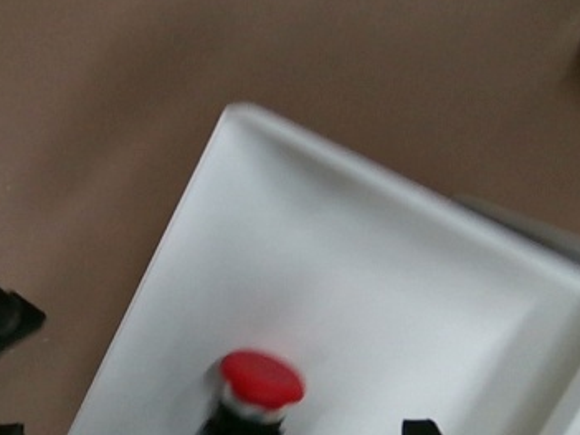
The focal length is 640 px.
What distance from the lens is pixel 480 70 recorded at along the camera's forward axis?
428 millimetres

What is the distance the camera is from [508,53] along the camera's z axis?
0.427m

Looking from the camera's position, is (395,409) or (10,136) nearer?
(395,409)

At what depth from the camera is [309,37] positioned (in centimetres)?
41.5

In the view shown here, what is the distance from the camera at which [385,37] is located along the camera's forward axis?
16.49 inches

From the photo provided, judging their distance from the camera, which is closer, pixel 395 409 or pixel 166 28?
pixel 395 409

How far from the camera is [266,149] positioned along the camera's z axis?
283 millimetres

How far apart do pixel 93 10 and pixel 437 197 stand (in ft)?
0.852

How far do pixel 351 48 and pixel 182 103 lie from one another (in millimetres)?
116

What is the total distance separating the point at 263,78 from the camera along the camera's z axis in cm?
41.8

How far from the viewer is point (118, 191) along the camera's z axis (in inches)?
16.71

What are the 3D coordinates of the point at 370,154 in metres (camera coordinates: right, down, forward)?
(0.054, -0.043, 0.434)

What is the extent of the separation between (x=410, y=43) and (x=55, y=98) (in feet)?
0.772

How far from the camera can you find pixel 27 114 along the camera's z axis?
16.06 inches

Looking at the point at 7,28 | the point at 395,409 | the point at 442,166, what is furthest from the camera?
the point at 442,166

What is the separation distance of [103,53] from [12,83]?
0.204 feet

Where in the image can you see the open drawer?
[384, 298]

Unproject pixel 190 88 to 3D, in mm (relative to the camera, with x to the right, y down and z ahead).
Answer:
(-65, -85, 415)
